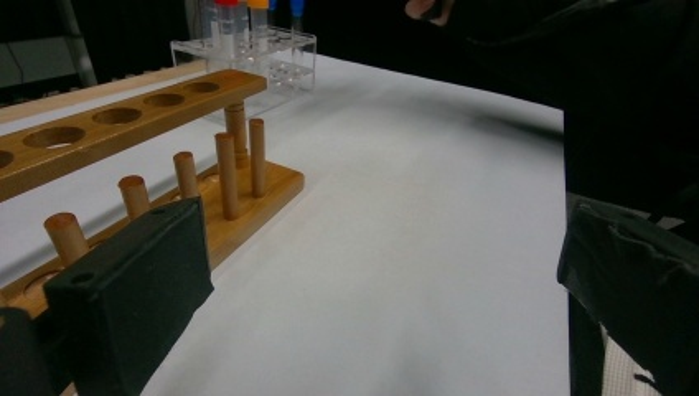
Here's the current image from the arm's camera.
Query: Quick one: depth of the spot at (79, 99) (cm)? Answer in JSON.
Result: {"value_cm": 45}
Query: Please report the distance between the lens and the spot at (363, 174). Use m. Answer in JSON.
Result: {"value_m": 0.33}
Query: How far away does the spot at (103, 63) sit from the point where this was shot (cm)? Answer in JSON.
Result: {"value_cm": 205}
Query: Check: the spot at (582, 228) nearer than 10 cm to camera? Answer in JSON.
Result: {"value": true}
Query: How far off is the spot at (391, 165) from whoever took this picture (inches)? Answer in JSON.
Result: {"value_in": 13}
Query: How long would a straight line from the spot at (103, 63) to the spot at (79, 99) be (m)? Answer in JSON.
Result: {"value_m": 2.03}
